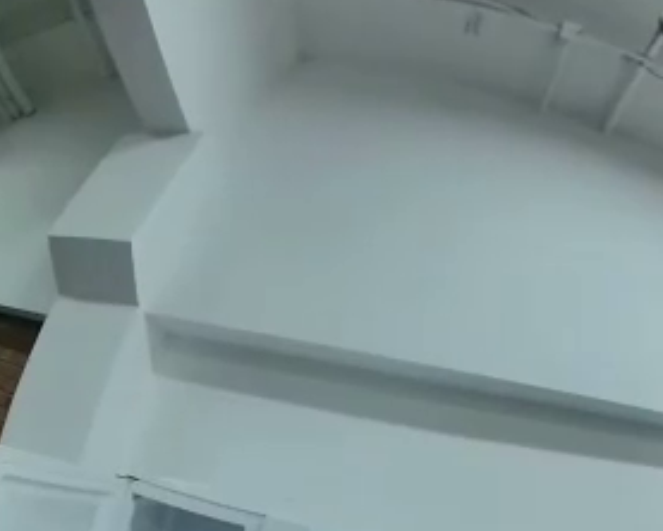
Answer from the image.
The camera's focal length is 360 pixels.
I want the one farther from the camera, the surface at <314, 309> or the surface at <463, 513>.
surface at <314, 309>
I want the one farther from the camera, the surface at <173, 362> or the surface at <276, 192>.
surface at <276, 192>
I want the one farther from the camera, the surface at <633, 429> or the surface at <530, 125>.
surface at <530, 125>
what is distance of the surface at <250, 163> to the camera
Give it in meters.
1.60
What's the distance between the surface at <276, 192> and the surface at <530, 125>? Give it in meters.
1.26
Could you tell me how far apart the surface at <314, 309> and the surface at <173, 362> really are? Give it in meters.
0.56
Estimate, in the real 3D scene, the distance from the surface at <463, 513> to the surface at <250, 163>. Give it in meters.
1.52
